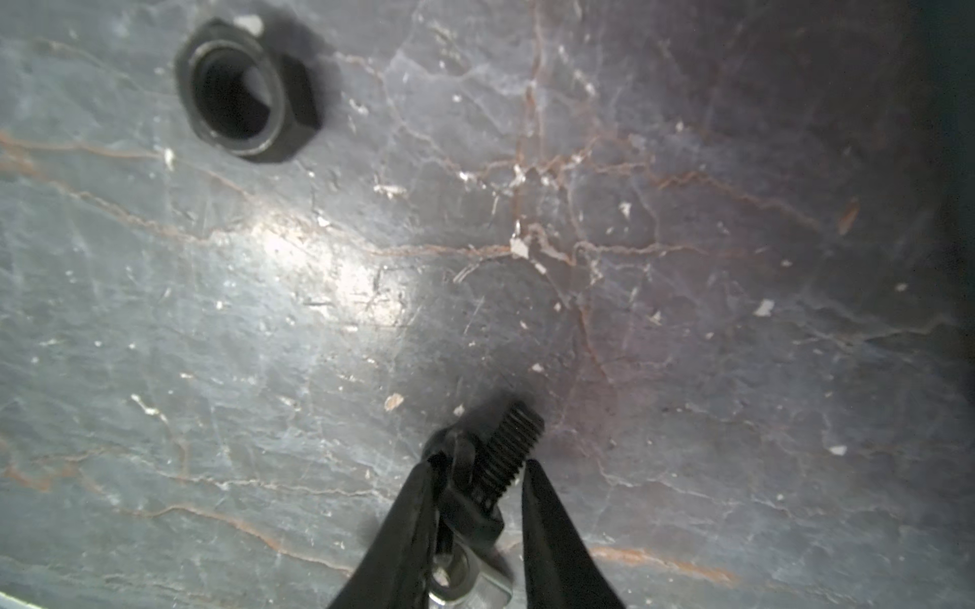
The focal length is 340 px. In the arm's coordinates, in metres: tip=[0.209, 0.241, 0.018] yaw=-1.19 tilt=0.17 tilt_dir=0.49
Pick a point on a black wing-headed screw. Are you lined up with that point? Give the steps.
Black wing-headed screw: pixel (510, 448)
Going straight down, the gripper lands at: (481, 489)
Error right in the image ≈ 0.008 m
Error up in the image ≈ 0.011 m
Image right, in the arm's axes = (cos(yaw), sin(yaw)) = (cos(-1.19), sin(-1.19)) = (0.372, -0.928)
Image up, in the arm's axes = (-sin(yaw), cos(yaw)) = (0.928, 0.372)
Move = error right * image right + error up * image up = 0.008 * (0.372, -0.928) + 0.011 * (0.928, 0.372) = (0.013, -0.003) m
Goal = tip + move = (0.209, 0.241) + (0.013, -0.003) = (0.222, 0.238) m
Distance to move = sqrt(0.013^2 + (-0.003)^2) = 0.013 m
Lined up (within 0.02 m)? 0.013 < 0.02, so yes
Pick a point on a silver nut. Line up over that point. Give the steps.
Silver nut: pixel (464, 574)
Going straight down, the gripper lands at: (481, 489)
Error right in the image ≈ -0.005 m
Error up in the image ≈ -0.032 m
Image right, in the arm's axes = (cos(yaw), sin(yaw)) = (cos(-1.19), sin(-1.19)) = (0.372, -0.928)
Image up, in the arm's axes = (-sin(yaw), cos(yaw)) = (0.928, 0.372)
Move = error right * image right + error up * image up = -0.005 * (0.372, -0.928) + (-0.032) * (0.928, 0.372) = (-0.032, -0.007) m
Goal = tip + move = (0.209, 0.241) + (-0.032, -0.007) = (0.177, 0.234) m
Distance to move = sqrt((-0.032)^2 + (-0.007)^2) = 0.033 m
Lined up before the move (within 0.02 m)? 0.033 >= 0.02, so no
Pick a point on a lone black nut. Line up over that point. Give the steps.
Lone black nut: pixel (245, 90)
Going straight down, the gripper lands at: (481, 489)
Error right in the image ≈ -0.049 m
Error up in the image ≈ 0.094 m
Image right, in the arm's axes = (cos(yaw), sin(yaw)) = (cos(-1.19), sin(-1.19)) = (0.372, -0.928)
Image up, in the arm's axes = (-sin(yaw), cos(yaw)) = (0.928, 0.372)
Move = error right * image right + error up * image up = -0.049 * (0.372, -0.928) + 0.094 * (0.928, 0.372) = (0.069, 0.080) m
Goal = tip + move = (0.209, 0.241) + (0.069, 0.080) = (0.278, 0.321) m
Distance to move = sqrt(0.069^2 + 0.080^2) = 0.106 m
Lined up before the move (within 0.02 m)? 0.106 >= 0.02, so no
